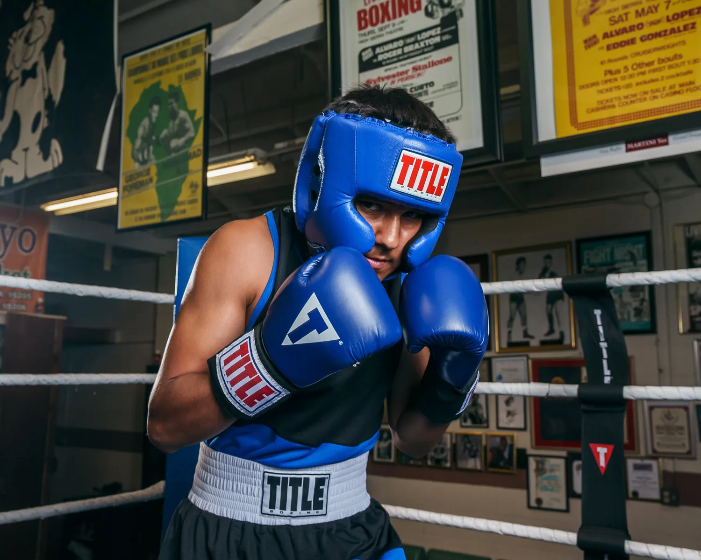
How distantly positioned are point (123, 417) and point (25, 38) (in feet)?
17.2

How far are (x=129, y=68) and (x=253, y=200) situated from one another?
2986 mm

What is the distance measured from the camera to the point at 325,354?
0.75 meters

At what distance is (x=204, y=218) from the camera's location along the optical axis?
8.02ft

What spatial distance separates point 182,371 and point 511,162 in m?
3.55

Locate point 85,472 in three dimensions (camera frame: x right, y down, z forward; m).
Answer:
(-3.47, 2.53, 7.50)

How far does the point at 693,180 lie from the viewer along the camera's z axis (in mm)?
4105

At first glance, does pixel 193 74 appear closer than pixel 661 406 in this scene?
Yes

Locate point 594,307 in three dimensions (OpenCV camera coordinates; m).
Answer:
(0.51, 0.06, 1.20)

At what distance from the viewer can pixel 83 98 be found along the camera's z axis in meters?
2.83

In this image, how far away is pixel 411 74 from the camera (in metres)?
2.02

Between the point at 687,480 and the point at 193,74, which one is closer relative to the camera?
the point at 193,74

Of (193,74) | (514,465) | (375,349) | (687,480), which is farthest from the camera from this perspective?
(514,465)

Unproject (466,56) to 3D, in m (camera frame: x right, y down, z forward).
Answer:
(0.38, -0.74, 1.90)

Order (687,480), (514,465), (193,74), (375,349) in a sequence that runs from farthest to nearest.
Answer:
(514,465) > (687,480) > (193,74) > (375,349)

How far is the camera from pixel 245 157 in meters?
4.01

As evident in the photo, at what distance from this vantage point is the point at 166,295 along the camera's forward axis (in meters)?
1.59

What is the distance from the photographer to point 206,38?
2.58 metres

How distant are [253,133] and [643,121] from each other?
353 centimetres

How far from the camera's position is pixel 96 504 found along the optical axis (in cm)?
142

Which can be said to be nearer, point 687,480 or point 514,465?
point 687,480

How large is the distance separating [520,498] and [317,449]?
4.30 m

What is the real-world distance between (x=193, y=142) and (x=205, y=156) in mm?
102
